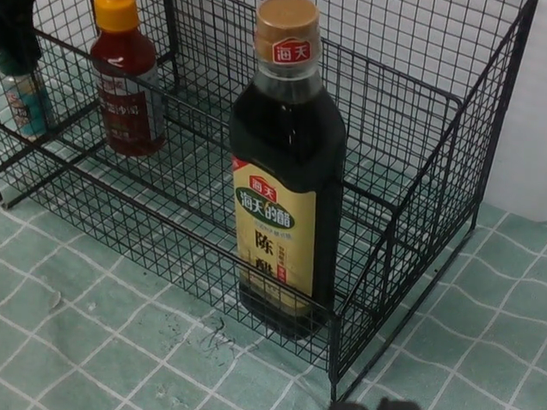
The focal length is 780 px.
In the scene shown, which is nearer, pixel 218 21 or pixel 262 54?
pixel 262 54

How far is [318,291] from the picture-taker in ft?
1.78

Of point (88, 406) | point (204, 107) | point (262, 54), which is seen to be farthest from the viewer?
point (204, 107)

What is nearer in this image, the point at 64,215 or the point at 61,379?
the point at 61,379

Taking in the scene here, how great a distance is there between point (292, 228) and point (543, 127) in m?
0.27

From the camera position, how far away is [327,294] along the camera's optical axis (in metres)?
0.56

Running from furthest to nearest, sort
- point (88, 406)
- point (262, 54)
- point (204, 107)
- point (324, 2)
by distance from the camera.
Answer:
point (204, 107) → point (324, 2) → point (88, 406) → point (262, 54)

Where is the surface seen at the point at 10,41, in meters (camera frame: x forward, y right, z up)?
(0.651, -0.205, 0.128)

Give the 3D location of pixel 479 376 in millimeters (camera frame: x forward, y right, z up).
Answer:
(582, 158, -132)

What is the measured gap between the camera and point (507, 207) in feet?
2.36

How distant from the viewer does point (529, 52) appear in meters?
0.61

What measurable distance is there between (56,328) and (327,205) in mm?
269

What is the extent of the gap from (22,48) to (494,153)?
0.40 metres

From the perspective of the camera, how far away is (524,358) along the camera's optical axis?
0.59 metres

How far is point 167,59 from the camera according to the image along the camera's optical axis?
84.3 centimetres

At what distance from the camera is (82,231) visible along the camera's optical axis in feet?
2.33

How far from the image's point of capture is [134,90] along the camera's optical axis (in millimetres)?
682

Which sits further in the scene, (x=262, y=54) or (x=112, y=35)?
(x=112, y=35)

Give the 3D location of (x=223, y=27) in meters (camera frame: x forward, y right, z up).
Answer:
(0.778, -0.048, 0.171)

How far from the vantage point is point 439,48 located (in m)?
0.65

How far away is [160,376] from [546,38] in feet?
1.29

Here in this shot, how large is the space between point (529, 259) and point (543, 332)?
81mm

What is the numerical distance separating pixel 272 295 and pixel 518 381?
0.659ft
